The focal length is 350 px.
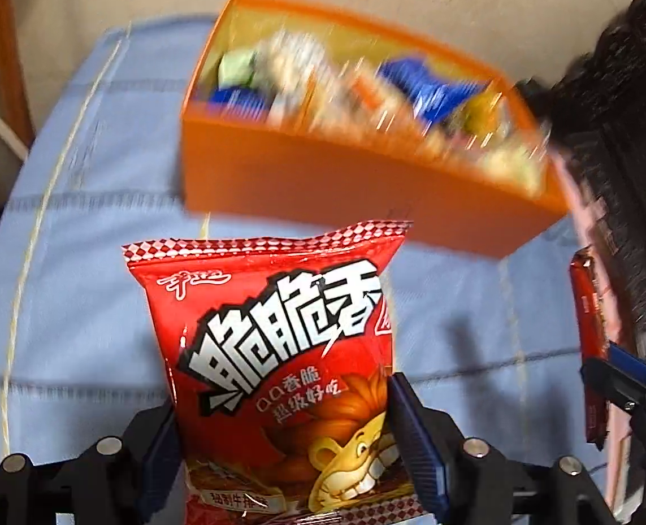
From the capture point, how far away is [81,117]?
296 mm

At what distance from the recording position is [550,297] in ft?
1.26

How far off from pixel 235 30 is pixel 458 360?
0.41 meters

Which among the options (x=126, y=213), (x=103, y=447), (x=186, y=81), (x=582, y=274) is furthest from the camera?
(x=186, y=81)

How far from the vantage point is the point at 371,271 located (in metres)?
0.10

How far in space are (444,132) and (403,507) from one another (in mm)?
319

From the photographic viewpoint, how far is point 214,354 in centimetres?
8.3

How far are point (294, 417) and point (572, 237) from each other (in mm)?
565

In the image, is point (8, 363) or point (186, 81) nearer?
point (8, 363)

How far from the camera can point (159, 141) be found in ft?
1.01

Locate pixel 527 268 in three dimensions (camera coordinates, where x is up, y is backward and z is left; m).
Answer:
(-0.002, -0.388, -0.260)

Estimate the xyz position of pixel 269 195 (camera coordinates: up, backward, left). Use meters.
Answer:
(0.054, -0.273, 0.042)

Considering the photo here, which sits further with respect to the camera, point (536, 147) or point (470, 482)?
point (536, 147)

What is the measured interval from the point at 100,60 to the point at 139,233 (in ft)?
0.98

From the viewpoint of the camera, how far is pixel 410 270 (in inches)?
13.01

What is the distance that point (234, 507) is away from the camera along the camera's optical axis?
0.09m

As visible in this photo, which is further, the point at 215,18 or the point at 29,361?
the point at 215,18

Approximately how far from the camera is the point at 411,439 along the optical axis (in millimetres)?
82

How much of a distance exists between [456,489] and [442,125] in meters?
0.33

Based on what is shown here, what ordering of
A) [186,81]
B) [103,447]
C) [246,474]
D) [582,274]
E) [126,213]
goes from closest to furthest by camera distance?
[103,447], [246,474], [582,274], [126,213], [186,81]

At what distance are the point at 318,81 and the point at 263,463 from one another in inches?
10.59

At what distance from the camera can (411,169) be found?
0.24 metres

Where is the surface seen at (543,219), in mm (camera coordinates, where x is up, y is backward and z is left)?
(47, -293, -219)
